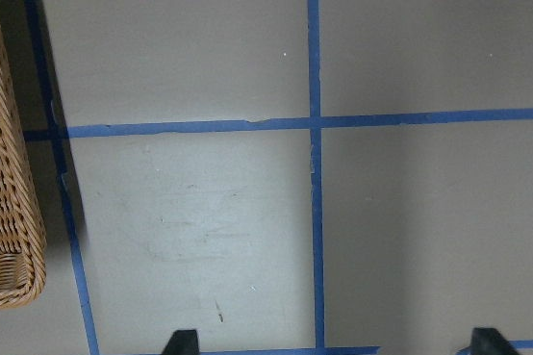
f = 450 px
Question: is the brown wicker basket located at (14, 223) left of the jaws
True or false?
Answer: true

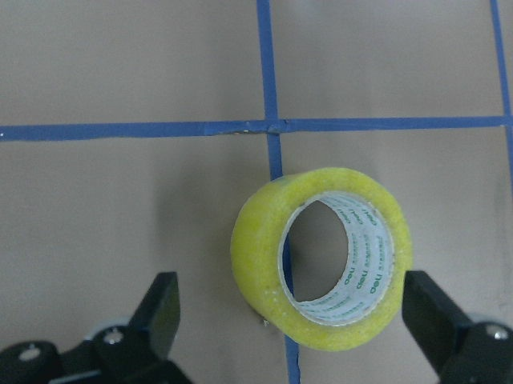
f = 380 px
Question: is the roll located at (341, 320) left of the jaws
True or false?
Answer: false

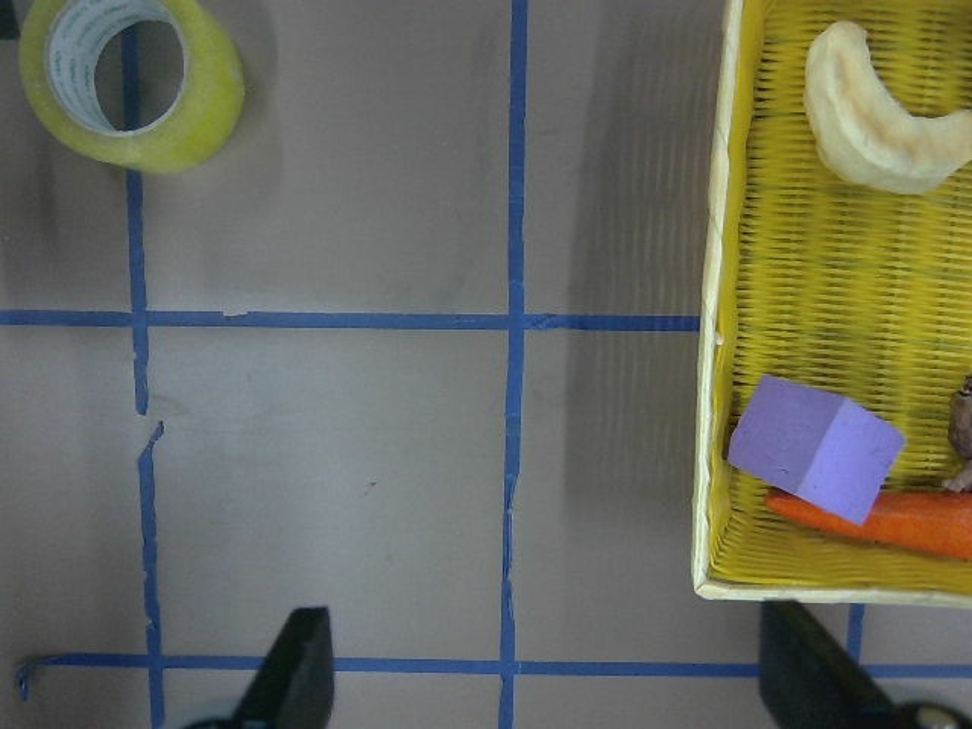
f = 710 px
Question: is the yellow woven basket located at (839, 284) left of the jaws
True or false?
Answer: false

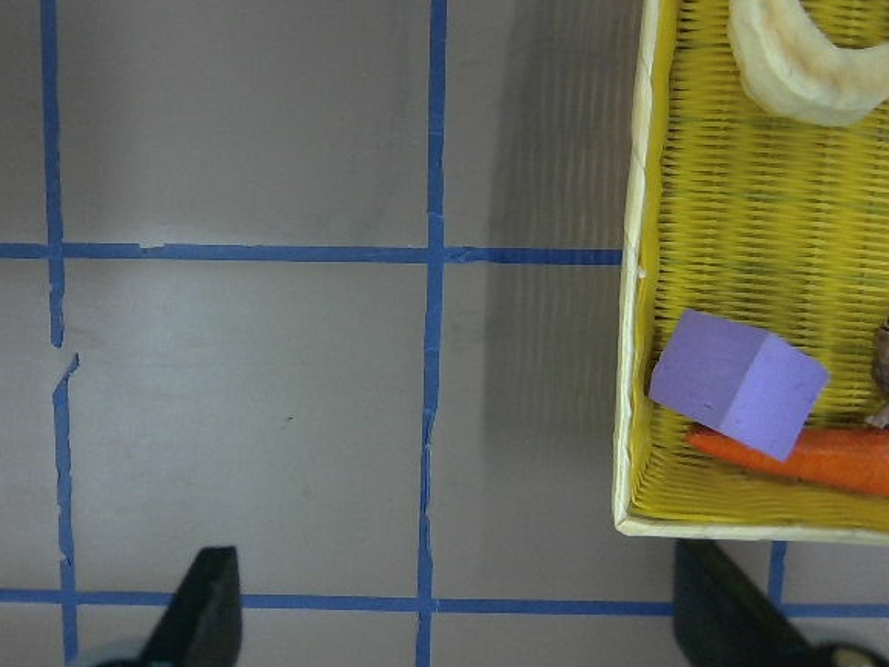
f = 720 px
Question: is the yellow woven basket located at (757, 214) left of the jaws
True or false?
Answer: false

